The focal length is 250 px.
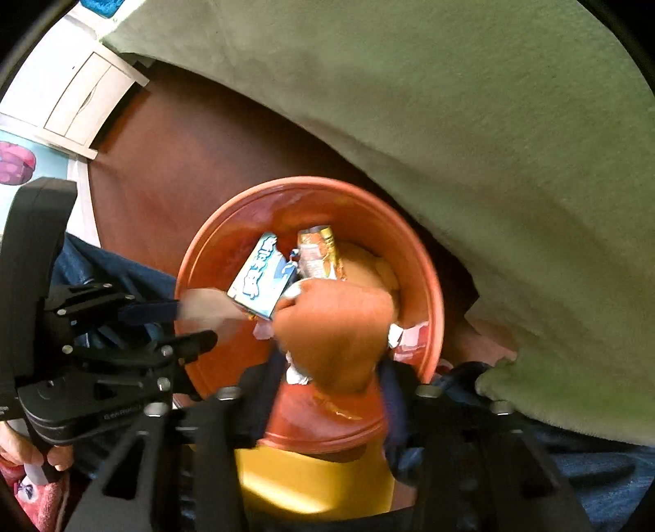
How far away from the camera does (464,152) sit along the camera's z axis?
7.9 cm

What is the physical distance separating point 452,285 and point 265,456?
35.9 cm

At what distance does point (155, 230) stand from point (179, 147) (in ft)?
0.760

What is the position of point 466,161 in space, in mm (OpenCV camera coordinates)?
(56, -50, 83)

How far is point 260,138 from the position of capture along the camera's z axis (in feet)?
1.457

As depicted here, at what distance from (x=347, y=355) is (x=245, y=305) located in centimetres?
14.9

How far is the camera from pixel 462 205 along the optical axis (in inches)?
4.42

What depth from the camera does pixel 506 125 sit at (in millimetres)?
52

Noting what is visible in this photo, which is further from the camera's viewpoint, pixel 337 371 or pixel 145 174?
pixel 145 174

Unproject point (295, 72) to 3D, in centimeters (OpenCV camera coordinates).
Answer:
(-2.2, -13.8, 11.9)

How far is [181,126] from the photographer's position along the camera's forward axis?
0.514 metres

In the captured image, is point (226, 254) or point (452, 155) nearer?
point (452, 155)

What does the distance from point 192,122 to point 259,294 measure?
0.607 metres

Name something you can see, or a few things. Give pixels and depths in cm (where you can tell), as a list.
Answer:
- white bedside cabinet (78, 102)
- green bedspread (491, 122): 5.6 cm
- orange knit cloth (336, 332): 11.1 cm

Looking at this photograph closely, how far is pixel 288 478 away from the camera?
21.9cm

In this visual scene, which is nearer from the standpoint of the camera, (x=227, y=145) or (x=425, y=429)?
(x=425, y=429)

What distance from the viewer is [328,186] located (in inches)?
7.24

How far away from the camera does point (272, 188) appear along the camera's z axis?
19.4 centimetres
